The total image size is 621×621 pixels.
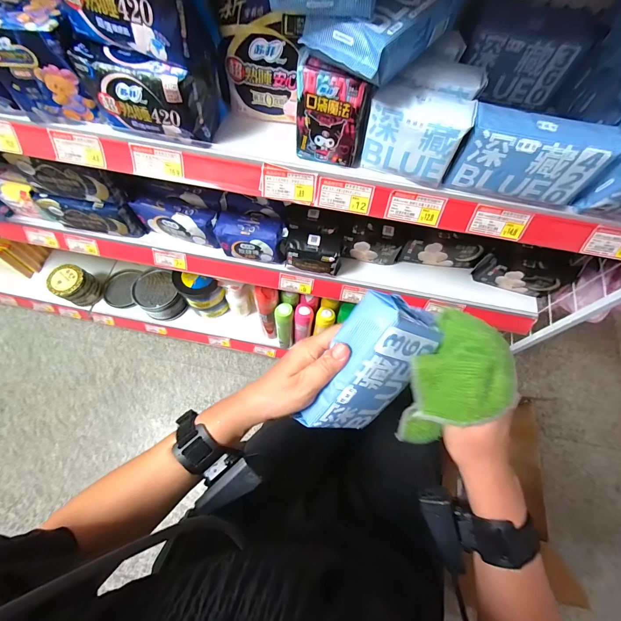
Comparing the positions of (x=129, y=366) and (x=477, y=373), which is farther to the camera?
(x=129, y=366)

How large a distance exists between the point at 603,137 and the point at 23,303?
145.8 centimetres

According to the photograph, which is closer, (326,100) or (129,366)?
(326,100)

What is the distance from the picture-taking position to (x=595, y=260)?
0.567 m

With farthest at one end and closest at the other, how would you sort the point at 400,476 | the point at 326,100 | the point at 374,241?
the point at 374,241 → the point at 400,476 → the point at 326,100

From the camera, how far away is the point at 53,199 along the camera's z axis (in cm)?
59.9

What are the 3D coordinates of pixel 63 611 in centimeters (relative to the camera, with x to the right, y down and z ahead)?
(-11.9, 14.5, 15.3)

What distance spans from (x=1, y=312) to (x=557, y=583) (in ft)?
5.706

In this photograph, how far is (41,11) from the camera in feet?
1.117

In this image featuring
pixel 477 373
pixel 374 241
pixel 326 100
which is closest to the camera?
pixel 477 373

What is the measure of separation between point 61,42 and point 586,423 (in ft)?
4.970

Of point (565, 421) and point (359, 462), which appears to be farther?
point (565, 421)

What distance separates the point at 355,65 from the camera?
0.298m

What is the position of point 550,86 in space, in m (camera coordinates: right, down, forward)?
(0.344, -0.321, 0.455)

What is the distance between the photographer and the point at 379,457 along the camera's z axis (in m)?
0.560

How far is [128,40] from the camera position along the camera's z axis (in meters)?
0.333

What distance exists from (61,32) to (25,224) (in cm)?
49.5

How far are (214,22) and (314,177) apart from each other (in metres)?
0.193

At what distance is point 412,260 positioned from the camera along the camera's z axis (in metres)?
0.667

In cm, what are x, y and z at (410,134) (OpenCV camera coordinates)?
(11.3, -19.8, 35.7)

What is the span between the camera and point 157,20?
30.6 cm

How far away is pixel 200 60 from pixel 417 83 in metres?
0.246

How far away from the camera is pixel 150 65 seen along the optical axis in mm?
346
